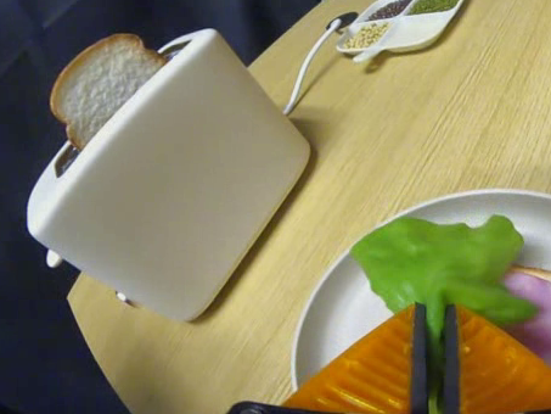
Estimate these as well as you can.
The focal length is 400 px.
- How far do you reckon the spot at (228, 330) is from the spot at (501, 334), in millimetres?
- 246 millimetres
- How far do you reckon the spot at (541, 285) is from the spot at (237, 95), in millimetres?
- 255 millimetres
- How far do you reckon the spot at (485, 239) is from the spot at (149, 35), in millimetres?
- 1040 millimetres
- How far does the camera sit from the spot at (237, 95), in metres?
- 0.301 metres
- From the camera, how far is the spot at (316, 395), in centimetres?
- 9.6 centimetres
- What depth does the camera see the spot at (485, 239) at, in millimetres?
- 158 millimetres
